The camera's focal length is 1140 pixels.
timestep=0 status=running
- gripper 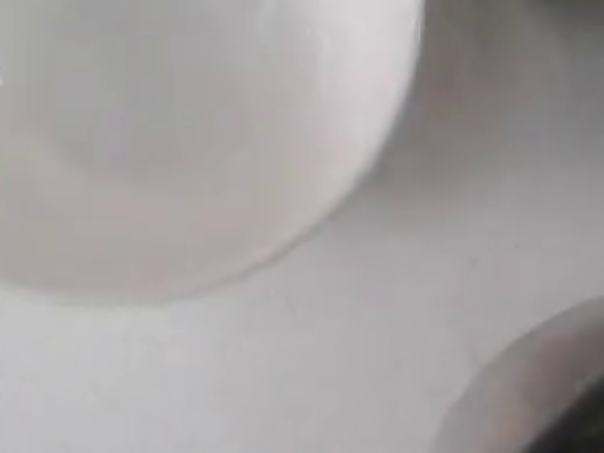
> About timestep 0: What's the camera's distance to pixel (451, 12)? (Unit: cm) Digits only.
26.3
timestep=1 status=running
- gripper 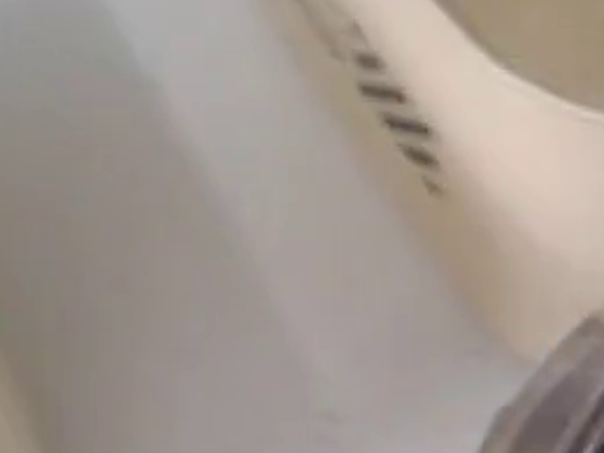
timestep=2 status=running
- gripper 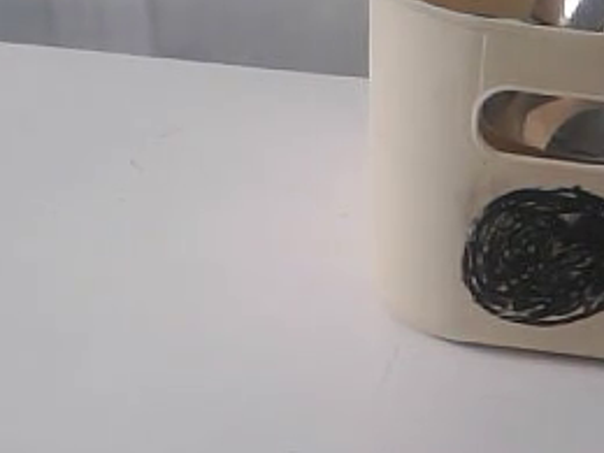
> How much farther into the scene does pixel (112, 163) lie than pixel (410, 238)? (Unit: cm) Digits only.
16.0
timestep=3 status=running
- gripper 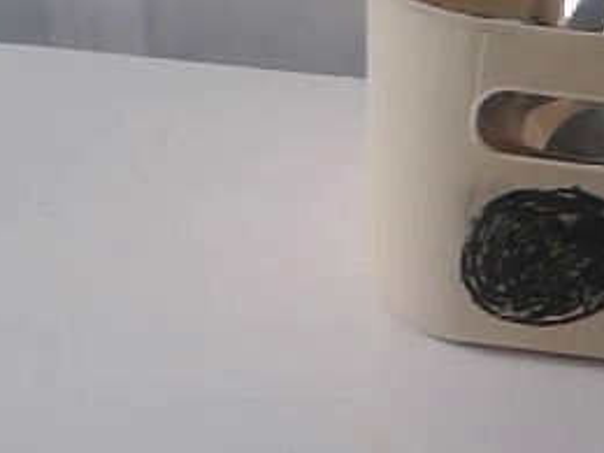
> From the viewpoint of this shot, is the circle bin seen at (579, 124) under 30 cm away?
no
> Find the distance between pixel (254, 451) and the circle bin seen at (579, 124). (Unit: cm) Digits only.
16.9
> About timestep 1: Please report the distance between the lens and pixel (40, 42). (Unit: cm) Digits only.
44.1
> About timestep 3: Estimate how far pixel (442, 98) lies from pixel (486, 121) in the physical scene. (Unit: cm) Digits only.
1.9
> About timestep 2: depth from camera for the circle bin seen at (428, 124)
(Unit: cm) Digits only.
41.5
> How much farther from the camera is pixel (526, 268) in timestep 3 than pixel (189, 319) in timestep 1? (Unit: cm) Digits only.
6.2
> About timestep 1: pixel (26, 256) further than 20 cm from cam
yes
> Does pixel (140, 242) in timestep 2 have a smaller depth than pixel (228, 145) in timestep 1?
no
